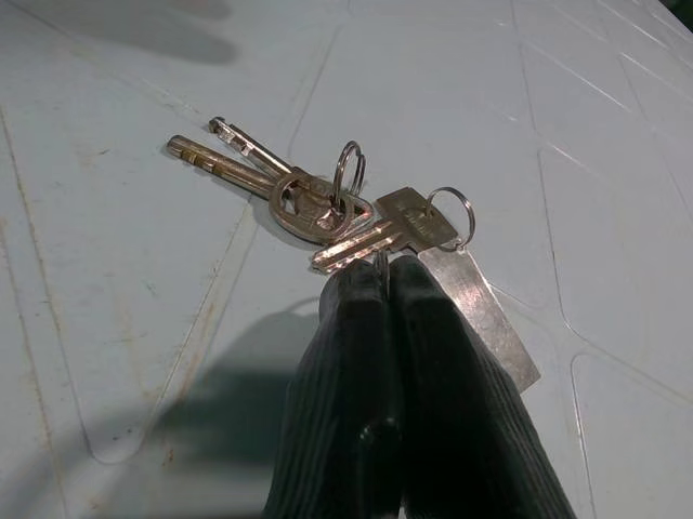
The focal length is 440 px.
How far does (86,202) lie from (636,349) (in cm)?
18.8

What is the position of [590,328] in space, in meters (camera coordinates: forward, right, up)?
(0.160, 0.090, -0.027)

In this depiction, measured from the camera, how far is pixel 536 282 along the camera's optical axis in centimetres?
16.1

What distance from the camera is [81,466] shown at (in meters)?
0.08

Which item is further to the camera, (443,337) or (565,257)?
(565,257)

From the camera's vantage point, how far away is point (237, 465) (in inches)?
3.67

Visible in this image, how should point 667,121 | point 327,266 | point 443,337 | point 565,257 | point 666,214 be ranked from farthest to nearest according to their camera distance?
point 667,121, point 666,214, point 565,257, point 327,266, point 443,337

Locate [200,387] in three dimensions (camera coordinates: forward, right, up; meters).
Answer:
(0.099, -0.032, -0.030)

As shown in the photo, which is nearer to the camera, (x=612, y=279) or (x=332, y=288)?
(x=332, y=288)

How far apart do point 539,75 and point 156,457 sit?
0.906 ft

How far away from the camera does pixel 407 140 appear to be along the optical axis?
17.5 centimetres

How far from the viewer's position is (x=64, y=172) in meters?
0.11

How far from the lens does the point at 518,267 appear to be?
0.526 ft

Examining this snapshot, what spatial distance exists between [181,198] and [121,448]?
65 millimetres

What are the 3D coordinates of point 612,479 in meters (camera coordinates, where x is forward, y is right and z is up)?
(0.127, 0.077, -0.065)

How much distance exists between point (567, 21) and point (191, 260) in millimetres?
361

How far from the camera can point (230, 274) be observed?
0.12m

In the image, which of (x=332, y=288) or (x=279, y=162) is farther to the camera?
(x=279, y=162)

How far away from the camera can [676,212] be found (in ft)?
0.78

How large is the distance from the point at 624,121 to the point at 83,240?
0.31m

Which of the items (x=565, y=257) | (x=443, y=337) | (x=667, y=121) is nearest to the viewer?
(x=443, y=337)

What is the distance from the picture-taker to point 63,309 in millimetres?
96

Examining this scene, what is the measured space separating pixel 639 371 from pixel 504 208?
0.08m
